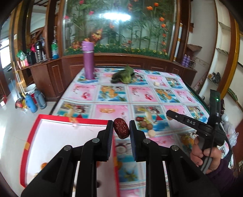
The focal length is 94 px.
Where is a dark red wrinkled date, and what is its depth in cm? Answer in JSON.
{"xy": [121, 128], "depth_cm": 11.1}
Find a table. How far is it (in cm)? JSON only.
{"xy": [182, 94], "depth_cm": 49.4}
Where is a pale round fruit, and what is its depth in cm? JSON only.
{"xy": [152, 133], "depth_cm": 26.3}
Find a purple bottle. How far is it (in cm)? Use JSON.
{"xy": [88, 60], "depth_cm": 45.8}
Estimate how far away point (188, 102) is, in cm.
43.1
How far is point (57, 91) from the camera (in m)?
1.318
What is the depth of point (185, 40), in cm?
110.6
